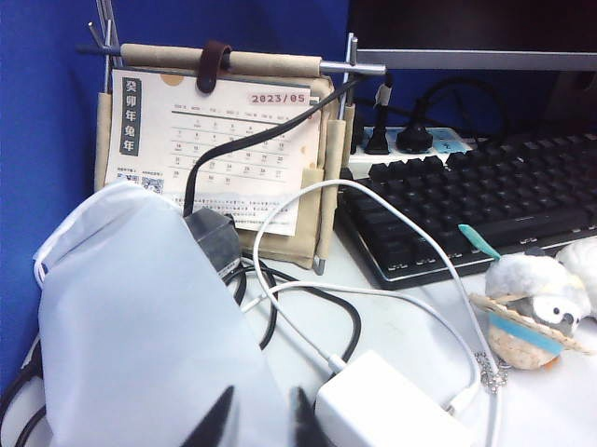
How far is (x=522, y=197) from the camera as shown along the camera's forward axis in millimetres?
375

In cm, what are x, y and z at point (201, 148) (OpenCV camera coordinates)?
(-8.1, -5.9, 32.7)

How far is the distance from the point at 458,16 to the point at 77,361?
368 millimetres

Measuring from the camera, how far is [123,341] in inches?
8.22

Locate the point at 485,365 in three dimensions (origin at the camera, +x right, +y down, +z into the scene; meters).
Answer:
(0.113, 0.089, 0.268)

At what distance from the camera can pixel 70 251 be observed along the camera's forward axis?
292mm

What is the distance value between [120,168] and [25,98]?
79 millimetres

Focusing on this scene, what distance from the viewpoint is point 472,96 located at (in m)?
0.549

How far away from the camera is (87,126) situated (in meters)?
0.381

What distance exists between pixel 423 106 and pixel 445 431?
34.1 centimetres

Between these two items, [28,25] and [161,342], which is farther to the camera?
[28,25]

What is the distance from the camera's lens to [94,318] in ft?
0.728

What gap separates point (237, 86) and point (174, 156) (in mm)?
73

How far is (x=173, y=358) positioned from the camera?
200mm

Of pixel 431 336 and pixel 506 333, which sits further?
pixel 431 336

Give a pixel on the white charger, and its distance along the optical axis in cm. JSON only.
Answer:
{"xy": [387, 410], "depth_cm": 20.7}

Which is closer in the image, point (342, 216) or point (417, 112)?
point (342, 216)

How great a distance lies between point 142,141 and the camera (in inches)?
13.14
